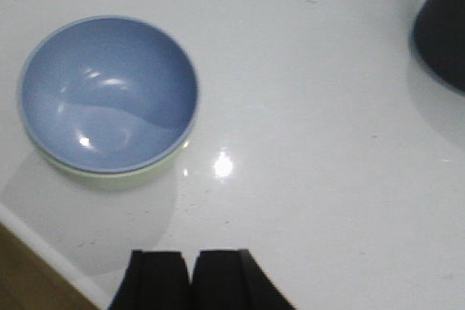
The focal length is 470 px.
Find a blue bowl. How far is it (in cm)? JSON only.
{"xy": [107, 95], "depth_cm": 40.7}
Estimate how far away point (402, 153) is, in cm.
43.0
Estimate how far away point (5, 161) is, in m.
0.394
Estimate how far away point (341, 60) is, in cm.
49.2
